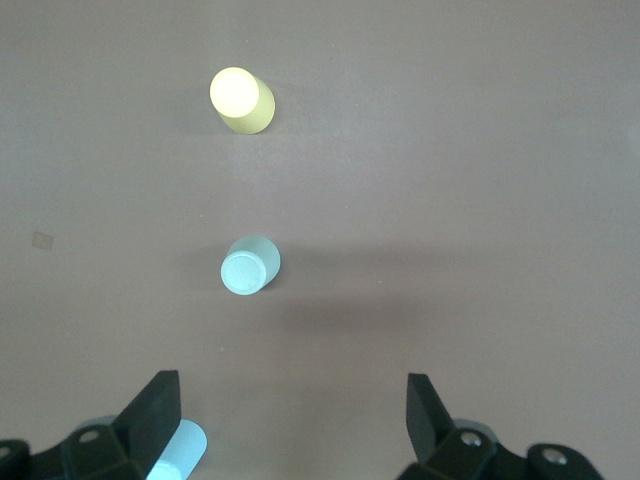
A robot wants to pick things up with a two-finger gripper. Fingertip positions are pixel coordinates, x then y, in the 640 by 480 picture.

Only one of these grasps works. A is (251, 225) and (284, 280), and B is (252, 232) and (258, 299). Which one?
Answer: B

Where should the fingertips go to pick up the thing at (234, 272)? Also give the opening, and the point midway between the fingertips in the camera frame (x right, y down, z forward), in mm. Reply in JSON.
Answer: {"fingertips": [[228, 244], [273, 284]], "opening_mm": 78, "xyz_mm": [-93, 31, 503]}

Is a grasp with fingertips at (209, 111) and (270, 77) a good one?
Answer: Yes

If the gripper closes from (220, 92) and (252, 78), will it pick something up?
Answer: No

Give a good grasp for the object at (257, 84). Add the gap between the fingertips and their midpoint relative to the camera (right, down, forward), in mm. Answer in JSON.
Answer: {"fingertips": [[220, 126], [266, 75]], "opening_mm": 83, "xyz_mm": [-98, -173, 475]}

